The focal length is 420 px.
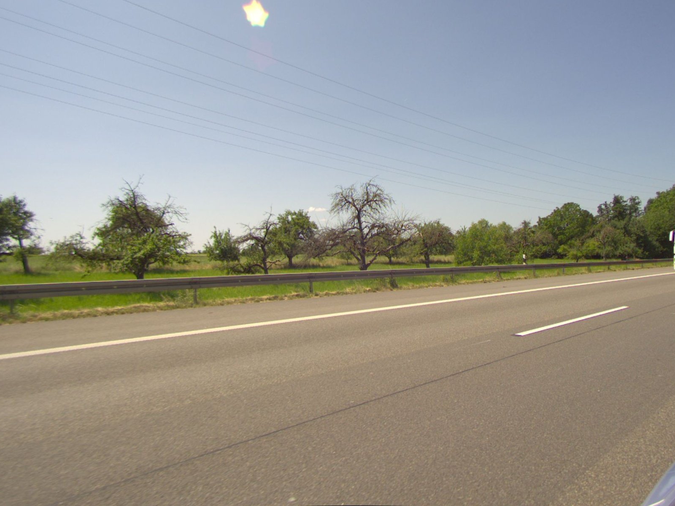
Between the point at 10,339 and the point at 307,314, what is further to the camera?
the point at 307,314

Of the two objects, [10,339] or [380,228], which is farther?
[380,228]

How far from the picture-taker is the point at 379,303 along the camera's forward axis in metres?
11.4

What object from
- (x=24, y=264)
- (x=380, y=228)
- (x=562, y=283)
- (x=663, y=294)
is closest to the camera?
(x=663, y=294)

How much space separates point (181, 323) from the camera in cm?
866

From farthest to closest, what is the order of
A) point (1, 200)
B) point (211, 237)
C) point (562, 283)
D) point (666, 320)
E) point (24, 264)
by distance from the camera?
point (211, 237) > point (24, 264) > point (1, 200) > point (562, 283) > point (666, 320)

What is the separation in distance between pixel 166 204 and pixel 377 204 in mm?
19201

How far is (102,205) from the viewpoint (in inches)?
990

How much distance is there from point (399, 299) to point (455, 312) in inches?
114

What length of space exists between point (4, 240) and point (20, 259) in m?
21.5

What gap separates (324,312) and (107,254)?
21.8 m

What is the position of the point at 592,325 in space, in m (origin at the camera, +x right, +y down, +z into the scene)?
(4.96, 1.36, 7.93)

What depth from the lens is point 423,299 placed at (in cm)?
1232

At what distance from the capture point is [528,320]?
8539 mm

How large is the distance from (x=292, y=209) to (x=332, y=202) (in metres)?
21.8

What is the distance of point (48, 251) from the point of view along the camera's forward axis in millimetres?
25405

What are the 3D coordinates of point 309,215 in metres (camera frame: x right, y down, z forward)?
(-3.96, -5.30, 60.91)

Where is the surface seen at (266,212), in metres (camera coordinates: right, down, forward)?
(-5.48, -3.03, 32.75)

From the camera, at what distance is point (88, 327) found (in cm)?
839

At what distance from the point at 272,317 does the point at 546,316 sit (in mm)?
6078

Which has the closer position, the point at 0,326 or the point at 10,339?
the point at 10,339

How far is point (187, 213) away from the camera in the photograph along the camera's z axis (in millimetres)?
27231

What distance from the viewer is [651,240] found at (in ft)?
253
